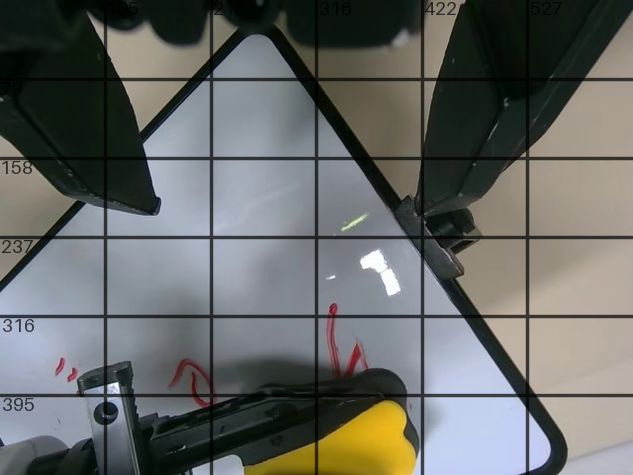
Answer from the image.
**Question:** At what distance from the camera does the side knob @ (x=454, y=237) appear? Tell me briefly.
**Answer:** Approximately 128 millimetres.

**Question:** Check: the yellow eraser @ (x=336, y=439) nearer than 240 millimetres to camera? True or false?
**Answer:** true

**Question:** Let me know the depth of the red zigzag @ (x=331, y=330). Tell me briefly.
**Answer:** Somewhere near 151 millimetres.

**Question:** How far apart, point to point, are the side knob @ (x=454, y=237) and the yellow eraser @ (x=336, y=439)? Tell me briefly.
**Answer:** Around 80 millimetres, point to point.

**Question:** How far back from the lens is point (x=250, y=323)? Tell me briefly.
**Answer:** Somewhere near 162 millimetres.

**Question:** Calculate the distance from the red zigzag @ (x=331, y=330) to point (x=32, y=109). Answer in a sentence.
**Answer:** It comes to 118 millimetres.

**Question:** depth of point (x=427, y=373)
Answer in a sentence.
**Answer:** That's 141 millimetres.

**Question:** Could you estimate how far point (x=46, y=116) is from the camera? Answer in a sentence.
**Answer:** It's roughly 65 millimetres from the lens.

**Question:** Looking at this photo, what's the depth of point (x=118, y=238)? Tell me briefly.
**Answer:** 176 millimetres or so.

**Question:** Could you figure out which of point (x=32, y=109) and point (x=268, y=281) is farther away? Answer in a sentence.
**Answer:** I'd go with point (x=268, y=281).

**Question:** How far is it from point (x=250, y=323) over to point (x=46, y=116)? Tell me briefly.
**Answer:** 113 millimetres or so.

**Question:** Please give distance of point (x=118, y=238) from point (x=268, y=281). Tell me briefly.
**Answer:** Best guess: 75 millimetres.

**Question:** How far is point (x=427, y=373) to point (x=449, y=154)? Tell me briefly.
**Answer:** Around 91 millimetres.

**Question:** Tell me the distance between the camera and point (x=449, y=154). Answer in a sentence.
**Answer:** I'd estimate 79 millimetres.

